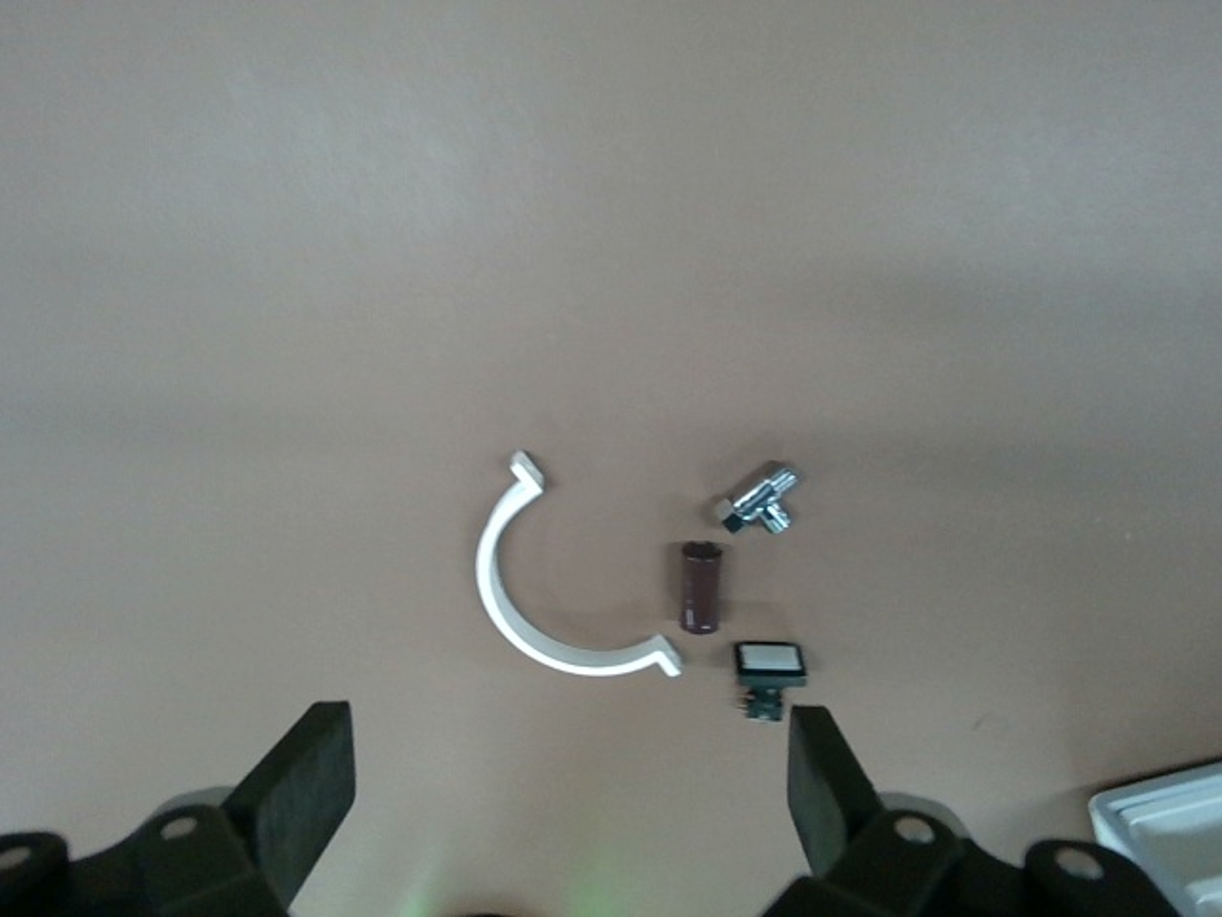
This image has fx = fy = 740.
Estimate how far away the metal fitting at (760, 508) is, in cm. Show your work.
Actual span ~ 5.8 cm
Opposite edges: (731, 532), (797, 480)
Span in the image = sqrt((797 - 731)**2 + (532 - 480)**2) = 84 px
Depth = focal length * actual span / span in the image = 740 * 5.8 / 84 = 51.1 cm
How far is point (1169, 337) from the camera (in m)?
0.473
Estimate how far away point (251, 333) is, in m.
0.502
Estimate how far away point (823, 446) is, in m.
0.507
